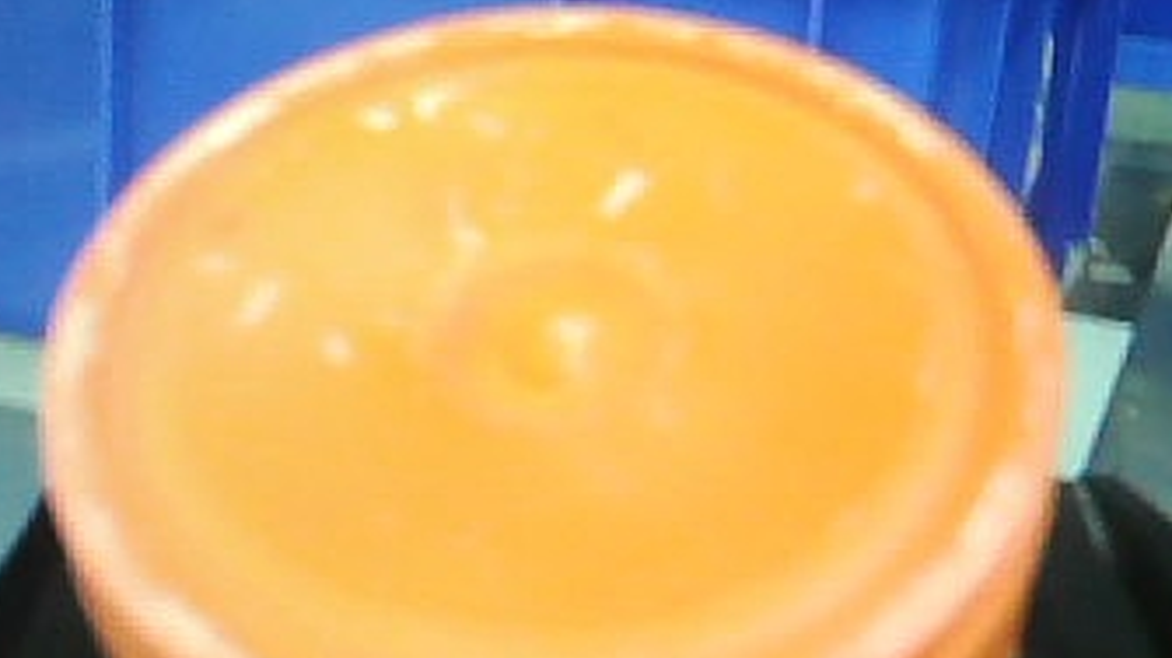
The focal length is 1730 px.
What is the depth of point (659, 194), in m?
0.086
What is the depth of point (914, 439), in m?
0.076
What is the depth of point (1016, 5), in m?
0.428
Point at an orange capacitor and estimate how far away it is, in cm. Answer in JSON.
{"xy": [551, 362], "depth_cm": 7.9}
